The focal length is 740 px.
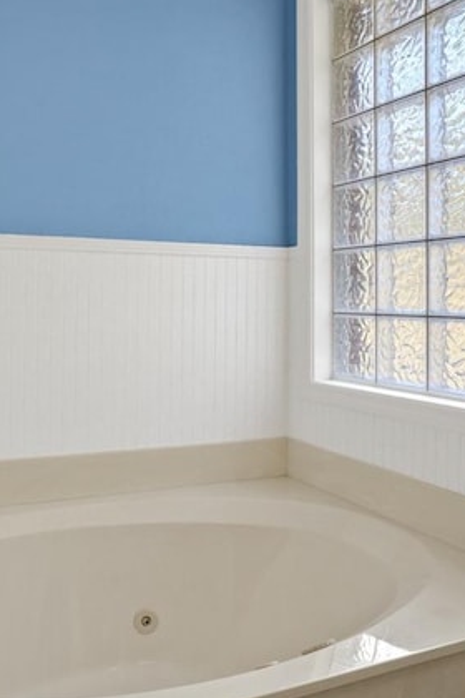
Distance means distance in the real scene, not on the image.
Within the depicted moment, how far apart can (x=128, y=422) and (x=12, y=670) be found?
72 centimetres

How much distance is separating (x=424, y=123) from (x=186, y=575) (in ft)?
4.56

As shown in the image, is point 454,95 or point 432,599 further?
point 454,95

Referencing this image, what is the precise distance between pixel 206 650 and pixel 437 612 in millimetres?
804

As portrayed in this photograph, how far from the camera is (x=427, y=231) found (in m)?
1.99

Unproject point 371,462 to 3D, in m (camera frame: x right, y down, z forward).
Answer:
(0.38, 0.31, 2.12)

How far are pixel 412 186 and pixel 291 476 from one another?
3.27ft

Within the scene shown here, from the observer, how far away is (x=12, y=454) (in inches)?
80.8

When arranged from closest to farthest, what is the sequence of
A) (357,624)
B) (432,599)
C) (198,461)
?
(432,599), (357,624), (198,461)

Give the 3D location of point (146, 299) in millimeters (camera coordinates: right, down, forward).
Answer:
(-265, -152, 2224)

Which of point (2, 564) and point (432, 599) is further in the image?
point (2, 564)

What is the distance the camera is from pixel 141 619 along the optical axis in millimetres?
2041

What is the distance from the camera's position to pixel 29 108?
79.0 inches

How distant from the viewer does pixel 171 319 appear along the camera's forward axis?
2.27 meters

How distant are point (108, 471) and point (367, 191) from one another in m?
1.13

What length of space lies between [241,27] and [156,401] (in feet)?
4.04

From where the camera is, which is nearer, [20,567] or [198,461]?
[20,567]

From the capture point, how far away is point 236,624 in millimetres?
2082

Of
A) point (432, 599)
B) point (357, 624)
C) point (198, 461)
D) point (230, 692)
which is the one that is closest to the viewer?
point (230, 692)

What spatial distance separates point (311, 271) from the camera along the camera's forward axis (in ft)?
7.71

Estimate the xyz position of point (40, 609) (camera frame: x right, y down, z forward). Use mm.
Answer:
(-504, 672, 1929)

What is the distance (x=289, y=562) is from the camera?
6.82 feet

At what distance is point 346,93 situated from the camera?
7.50 ft
